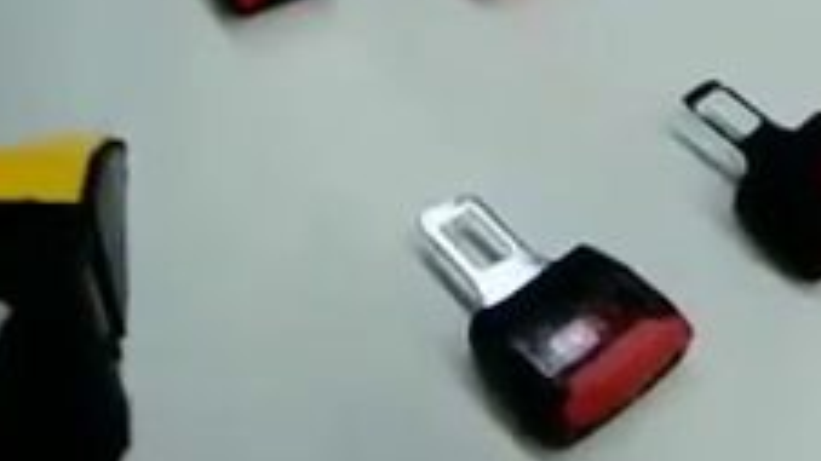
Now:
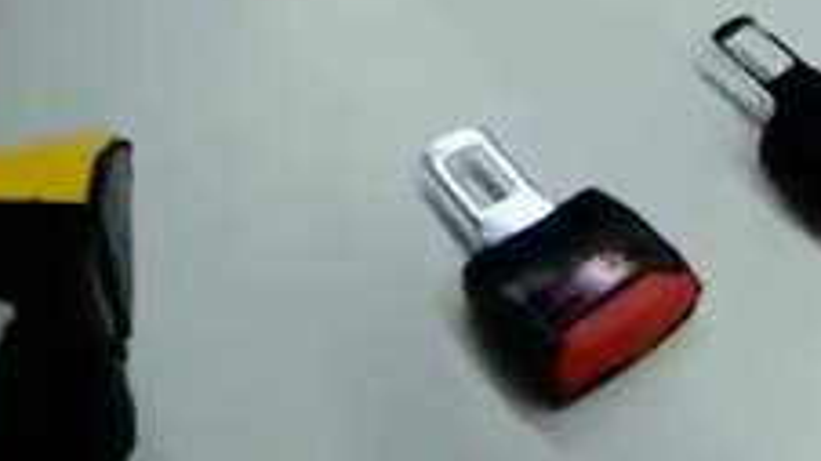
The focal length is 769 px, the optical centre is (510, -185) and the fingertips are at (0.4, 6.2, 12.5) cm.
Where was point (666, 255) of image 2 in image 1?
[658, 303]
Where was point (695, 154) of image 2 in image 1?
[673, 210]
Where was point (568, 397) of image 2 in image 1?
[572, 437]
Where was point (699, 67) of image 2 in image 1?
[672, 129]
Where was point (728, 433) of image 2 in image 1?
out of view
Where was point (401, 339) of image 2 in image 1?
[406, 392]
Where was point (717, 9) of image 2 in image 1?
[686, 74]
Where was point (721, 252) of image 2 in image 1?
[705, 298]
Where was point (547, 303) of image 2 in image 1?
[549, 351]
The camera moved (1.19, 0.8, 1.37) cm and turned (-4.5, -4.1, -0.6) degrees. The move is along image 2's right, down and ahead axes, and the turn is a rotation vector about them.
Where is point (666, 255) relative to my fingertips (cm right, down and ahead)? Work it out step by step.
Match in image 1: (658, 303)
Lens distortion: too large to triangulate
Estimated depth ~ 16.7 cm
Right of the camera ~ 3.9 cm
Down from the camera ~ 11.1 cm
From the fingertips = (right, down, depth) - fingertips = (3.9, 11.1, 16.7) - (0.4, 6.2, 12.5) = (3.5, 4.9, 4.2) cm
Between the fingers? no
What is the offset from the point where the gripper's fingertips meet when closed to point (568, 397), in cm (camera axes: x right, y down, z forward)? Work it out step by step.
Match in image 1: (572, 437)
Lens distortion: large, but it has little effect on this depth
Without the rotation = (572, 437) rotated by (4.5, 4.1, 0.6) degrees = (617, 348)
Disparity in x = 617 - 568 = 49 px
Pixels from centre = 617 - 510 = 107 px
Depth = (focal length * move right - pixels from centre * move ahead) / disparity = (769 * 1.19 - 107 * 1.37) / 49 = (915.11 - 146.59) / 49 = 768.52 / 49 = 15.7 cm
Right of the camera ~ 1.5 cm
Down from the camera ~ 15.1 cm
From the fingertips = (right, down, depth) - fingertips = (1.5, 15.1, 15.7) - (0.4, 6.2, 12.5) = (1.1, 8.9, 3.2) cm
Between the fingers? no
